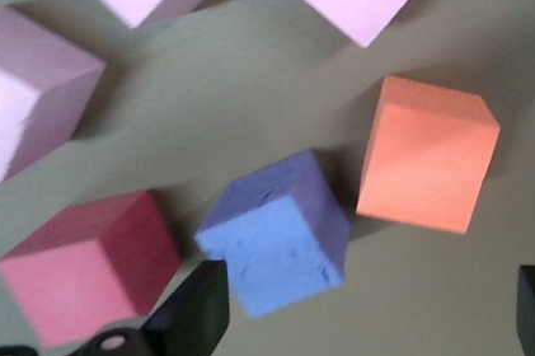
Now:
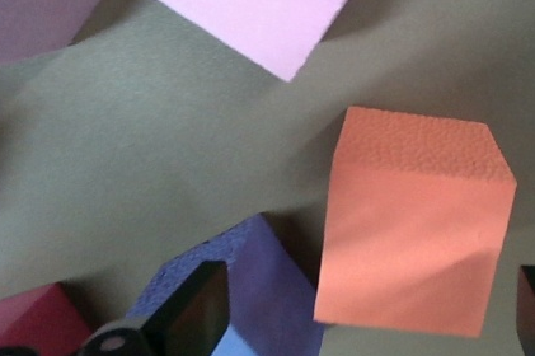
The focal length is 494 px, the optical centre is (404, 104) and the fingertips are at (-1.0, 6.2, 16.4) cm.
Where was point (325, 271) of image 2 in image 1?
[371, 177]
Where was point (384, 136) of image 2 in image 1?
[413, 94]
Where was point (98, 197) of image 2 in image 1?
[190, 125]
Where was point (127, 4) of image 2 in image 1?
out of view
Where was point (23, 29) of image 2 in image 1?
[181, 0]
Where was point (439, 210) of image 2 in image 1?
[448, 143]
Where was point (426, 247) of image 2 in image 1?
[437, 167]
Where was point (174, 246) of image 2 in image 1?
[242, 168]
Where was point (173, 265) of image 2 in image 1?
[241, 181]
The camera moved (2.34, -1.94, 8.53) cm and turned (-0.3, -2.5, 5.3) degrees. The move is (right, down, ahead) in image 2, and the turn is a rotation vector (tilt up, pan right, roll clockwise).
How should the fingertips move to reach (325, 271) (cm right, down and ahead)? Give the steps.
In image 1: (371, 177)
Lens distortion: small
Without the rotation = (371, 177) rotated by (0.3, 2.5, -5.3) degrees = (399, 176)
Parallax in y = 176 − 271 = -95 px
Pixels from centre = 176 − 104 = 72 px
Depth = (focal length × move down − pixels from centre × move ahead) ÷ parallax = (494 × (-1.94) − 72 × 8.53) ÷ (-95) = (-958.36 − 614.16) ÷ (-95) = -1572.52 ÷ (-95) = 16.6 cm
Right of the camera = (x − centre x) × depth ÷ focal length = (325 − 404) × 16.6 ÷ 494 = -2.7 cm
Down from the camera = (y − centre y) × depth ÷ focal length = (271 − 104) × 16.6 ÷ 494 = 5.6 cm
Offset = (right, down, depth) − fingertips = (-2.7, 5.6, 16.6) − (-1.0, 6.2, 16.4) = (-1.7, -0.6, 0.2) cm
Between the fingers? yes
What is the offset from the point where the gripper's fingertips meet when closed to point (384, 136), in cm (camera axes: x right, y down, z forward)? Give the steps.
In image 1: (413, 94)
Lens distortion: small
Without the rotation = (413, 94) rotated by (0.3, 2.5, -5.3) degrees = (433, 90)
Parallax in x = 433 − 384 = 49 px
Pixels from centre = 433 − 404 = 29 px
Depth = (focal length × move right − pixels from centre × move ahead) ÷ parallax = (494 × 2.34 − 29 × 8.53) ÷ 49 = (1155.96 − 247.37) ÷ 49 = 908.59 ÷ 49 = 18.5 cm
Right of the camera = (x − centre x) × depth ÷ focal length = (384 − 404) × 18.5 ÷ 494 = -0.7 cm
Down from the camera = (y − centre y) × depth ÷ focal length = (136 − 104) × 18.5 ÷ 494 = 1.2 cm
Offset = (right, down, depth) − fingertips = (-0.7, 1.2, 18.5) − (-1.0, 6.2, 16.4) = (0.3, -5.0, 2.1) cm
Between the fingers? no
